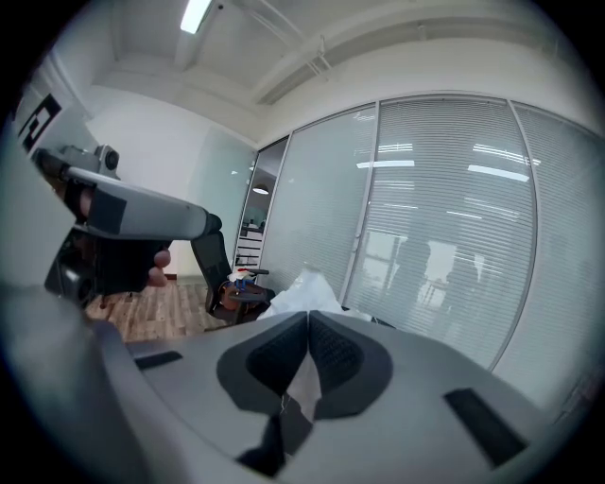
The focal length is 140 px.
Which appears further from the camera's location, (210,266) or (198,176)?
(198,176)

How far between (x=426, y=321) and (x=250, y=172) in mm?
2731

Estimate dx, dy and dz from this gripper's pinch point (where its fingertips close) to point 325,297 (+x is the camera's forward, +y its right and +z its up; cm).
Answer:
(1.5, 2.5, 0.0)

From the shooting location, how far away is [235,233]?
2.22 m

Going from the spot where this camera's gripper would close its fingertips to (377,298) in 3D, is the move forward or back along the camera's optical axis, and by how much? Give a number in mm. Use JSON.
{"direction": "forward", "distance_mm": 656}

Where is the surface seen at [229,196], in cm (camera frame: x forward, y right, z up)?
(200.3, -118.6, 66.2)

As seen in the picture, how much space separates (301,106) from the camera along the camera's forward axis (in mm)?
1503

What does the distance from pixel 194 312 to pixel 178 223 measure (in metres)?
1.84

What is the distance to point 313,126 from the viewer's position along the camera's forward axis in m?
1.32

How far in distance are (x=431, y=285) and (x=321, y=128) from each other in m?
1.60

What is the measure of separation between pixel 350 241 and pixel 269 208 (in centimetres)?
106.0

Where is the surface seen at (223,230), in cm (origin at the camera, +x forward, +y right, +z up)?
(205.5, -129.3, 13.5)

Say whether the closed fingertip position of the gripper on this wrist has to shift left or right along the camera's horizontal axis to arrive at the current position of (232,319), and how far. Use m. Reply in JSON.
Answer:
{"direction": "left", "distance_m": 0.531}

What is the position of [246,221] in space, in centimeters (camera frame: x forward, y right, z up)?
(229.0, -100.5, 28.9)

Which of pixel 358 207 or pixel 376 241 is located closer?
pixel 376 241

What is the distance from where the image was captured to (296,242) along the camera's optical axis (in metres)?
1.26

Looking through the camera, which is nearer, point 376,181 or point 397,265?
point 397,265

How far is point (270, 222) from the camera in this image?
1.56 meters

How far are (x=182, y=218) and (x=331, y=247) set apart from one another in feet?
3.25

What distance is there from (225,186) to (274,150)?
0.93 m

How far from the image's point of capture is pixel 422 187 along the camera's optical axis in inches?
25.89

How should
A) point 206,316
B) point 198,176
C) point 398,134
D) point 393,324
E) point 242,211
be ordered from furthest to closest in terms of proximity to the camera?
point 242,211, point 198,176, point 206,316, point 398,134, point 393,324

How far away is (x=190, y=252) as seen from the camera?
169.1 centimetres

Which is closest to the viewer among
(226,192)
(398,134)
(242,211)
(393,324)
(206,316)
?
(393,324)

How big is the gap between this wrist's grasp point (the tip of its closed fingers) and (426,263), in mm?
827

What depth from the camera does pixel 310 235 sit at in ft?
3.81

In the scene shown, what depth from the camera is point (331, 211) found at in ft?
3.47
